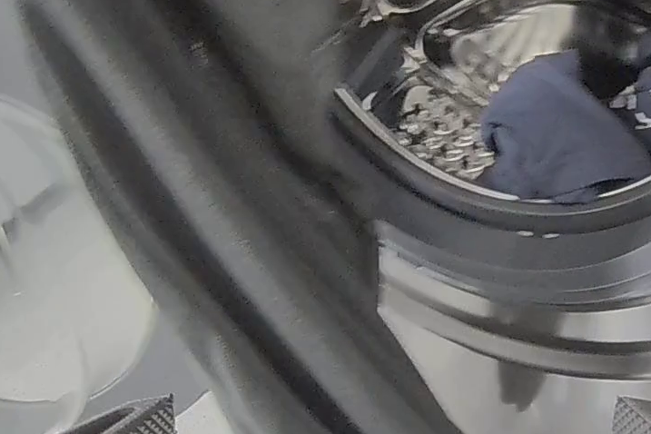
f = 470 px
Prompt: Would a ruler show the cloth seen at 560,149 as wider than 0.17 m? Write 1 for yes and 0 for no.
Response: 0

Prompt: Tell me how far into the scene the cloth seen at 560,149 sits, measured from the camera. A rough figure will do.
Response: 0.31 m

